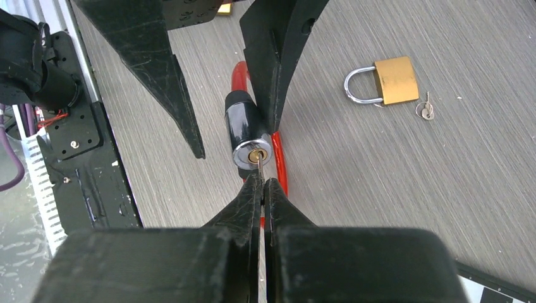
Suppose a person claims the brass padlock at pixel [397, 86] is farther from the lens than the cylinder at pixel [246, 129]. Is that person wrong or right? right
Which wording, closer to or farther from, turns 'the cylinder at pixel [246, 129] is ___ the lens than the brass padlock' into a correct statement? closer to
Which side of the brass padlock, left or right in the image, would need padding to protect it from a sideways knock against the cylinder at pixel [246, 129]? left
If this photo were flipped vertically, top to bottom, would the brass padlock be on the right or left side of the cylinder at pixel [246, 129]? right
